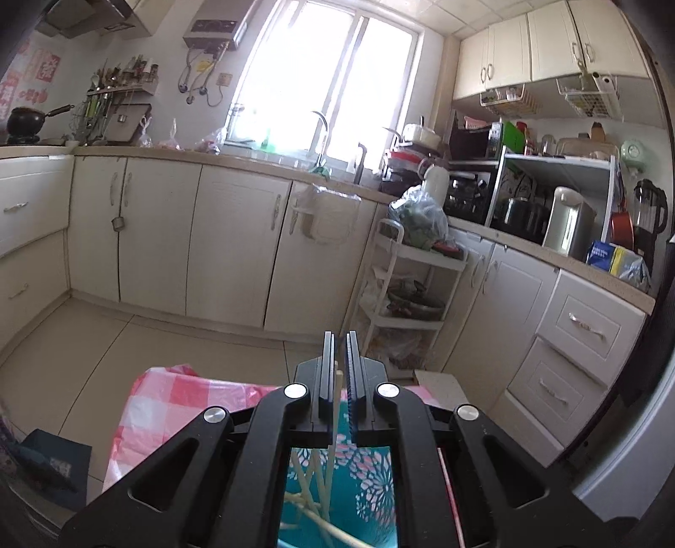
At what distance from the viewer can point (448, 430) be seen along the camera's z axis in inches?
2.51

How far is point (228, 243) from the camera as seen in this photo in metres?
0.973

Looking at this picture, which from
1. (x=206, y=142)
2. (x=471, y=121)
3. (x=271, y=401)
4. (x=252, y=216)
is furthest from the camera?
(x=471, y=121)

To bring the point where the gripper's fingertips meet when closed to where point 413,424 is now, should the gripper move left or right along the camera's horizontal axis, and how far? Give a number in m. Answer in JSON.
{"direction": "right", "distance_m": 0.022}

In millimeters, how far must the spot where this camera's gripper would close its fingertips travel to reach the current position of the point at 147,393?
318

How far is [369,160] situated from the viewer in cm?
157.9

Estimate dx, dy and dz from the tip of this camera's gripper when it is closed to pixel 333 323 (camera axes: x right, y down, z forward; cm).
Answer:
(-0.9, 19.8, 108.1)

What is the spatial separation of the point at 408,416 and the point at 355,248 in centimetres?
105.1

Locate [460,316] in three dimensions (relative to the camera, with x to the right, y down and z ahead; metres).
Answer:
(0.523, 0.177, 0.990)

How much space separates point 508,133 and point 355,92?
3.268ft

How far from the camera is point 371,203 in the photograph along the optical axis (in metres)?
1.064

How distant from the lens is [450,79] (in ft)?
4.419

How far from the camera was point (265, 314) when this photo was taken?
1.120m

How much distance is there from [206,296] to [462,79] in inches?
81.23

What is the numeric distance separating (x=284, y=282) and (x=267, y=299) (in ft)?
0.369

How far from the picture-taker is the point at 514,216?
37.92 inches

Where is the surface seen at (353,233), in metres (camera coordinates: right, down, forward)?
(0.073, -0.172, 1.085)

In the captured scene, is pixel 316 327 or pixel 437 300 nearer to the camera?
pixel 437 300

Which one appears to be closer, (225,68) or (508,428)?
(508,428)

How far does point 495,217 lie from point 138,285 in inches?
67.32

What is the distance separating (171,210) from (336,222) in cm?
66.5

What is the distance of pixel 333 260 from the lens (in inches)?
43.19

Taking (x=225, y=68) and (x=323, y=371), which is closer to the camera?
(x=323, y=371)

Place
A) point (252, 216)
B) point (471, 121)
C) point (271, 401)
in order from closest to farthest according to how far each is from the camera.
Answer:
point (271, 401), point (252, 216), point (471, 121)

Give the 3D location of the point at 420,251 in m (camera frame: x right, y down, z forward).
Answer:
(0.303, -0.080, 0.892)

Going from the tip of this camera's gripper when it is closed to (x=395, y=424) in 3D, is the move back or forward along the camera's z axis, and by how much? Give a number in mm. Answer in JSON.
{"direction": "back", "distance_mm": 64}

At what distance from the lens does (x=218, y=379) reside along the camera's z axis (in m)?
0.852
